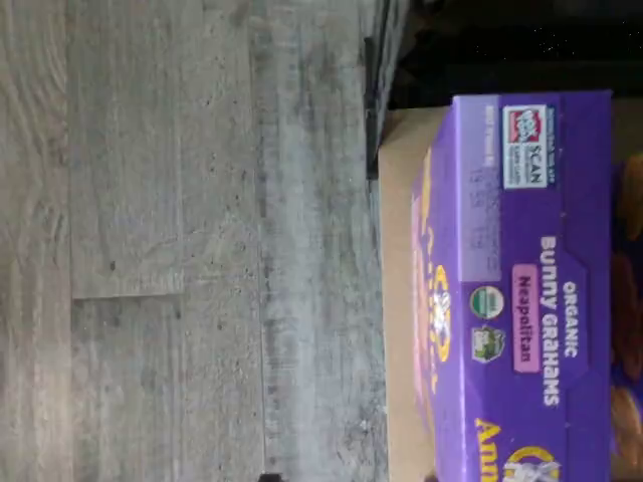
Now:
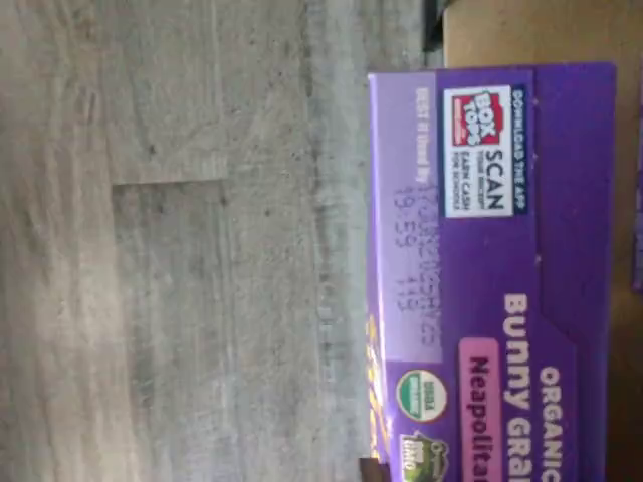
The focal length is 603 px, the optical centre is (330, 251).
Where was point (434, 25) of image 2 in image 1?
[372, 161]
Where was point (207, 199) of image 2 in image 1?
[162, 312]
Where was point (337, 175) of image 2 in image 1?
[286, 290]
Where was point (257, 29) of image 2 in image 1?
[216, 158]
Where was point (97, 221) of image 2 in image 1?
[55, 333]
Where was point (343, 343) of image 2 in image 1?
[288, 457]
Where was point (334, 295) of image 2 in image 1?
[281, 408]
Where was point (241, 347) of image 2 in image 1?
[188, 462]
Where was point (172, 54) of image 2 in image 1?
[137, 179]
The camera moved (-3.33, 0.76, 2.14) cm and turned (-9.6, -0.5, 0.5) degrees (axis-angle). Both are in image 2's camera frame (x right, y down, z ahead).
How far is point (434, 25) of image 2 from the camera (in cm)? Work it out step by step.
In image 1: (372, 161)
Lens distortion: small
Without the rotation = (372, 161) rotated by (9.6, 0.5, -0.5) degrees = (378, 54)
Parallax in x = 378 - 434 = -56 px
Pixels from centre = 378 - 330 = 48 px
Depth = (focal length · move right - pixels from centre · move ahead) / parallax = (603 · (-3.33) - 48 · 2.14) / (-56) = (-2007.99 - 102.72) / (-56) = -2110.71 / (-56) = 37.7 cm
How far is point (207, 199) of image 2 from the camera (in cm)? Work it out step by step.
In image 1: (162, 312)
Lens distortion: small
Without the rotation = (162, 312) rotated by (9.6, 0.5, -0.5) degrees = (168, 212)
Parallax in x = 168 - 207 = -39 px
Pixels from centre = 168 - 330 = -162 px
Depth = (focal length · move right - pixels from centre · move ahead) / parallax = (603 · (-3.33) - (-162) · 2.14) / (-39) = (-2007.99 - (-346.68)) / (-39) = -1661.31 / (-39) = 42.6 cm
